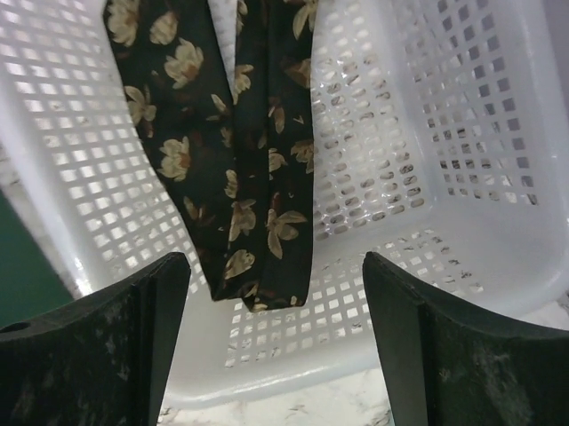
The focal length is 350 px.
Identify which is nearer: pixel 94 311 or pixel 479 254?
pixel 94 311

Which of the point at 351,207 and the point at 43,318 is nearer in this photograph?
the point at 43,318

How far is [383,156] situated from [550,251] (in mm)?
129

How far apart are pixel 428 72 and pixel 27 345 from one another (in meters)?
0.258

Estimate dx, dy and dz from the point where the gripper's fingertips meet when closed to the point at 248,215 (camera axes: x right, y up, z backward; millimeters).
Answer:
(-20, 20, -81)

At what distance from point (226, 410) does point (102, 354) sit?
0.299 m

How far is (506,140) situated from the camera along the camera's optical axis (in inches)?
7.50

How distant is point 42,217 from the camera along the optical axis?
19.1 cm

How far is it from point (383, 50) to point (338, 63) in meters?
0.034

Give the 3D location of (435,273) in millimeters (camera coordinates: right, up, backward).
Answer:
(92, -37, -217)

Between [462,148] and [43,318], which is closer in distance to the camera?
[43,318]

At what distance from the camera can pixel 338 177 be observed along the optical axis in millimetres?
275

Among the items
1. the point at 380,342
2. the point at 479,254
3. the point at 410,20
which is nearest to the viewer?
the point at 380,342

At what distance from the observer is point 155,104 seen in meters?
0.253

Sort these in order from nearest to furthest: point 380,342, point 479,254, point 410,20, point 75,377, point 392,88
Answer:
point 75,377 < point 380,342 < point 479,254 < point 410,20 < point 392,88

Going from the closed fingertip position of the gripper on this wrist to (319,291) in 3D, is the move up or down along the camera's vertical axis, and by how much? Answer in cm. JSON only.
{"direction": "down", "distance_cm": 3.4}

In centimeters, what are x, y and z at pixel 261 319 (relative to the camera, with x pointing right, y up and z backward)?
(-1.8, -7.4, -24.5)

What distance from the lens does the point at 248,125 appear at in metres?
0.252

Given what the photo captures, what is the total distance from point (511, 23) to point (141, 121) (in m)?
0.233

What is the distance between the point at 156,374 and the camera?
4.38 inches

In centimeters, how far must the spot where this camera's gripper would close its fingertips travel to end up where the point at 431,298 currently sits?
7.3

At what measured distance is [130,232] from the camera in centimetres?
22.6

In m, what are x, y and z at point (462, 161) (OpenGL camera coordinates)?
(0.118, 0.037, -0.232)

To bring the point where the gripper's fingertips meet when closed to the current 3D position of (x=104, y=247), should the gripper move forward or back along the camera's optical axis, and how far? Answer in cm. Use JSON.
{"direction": "forward", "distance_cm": 5.7}

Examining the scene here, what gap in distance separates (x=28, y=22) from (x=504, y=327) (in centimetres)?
27.5

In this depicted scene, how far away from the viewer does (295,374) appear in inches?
7.83

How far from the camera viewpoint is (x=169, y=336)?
12.3 cm
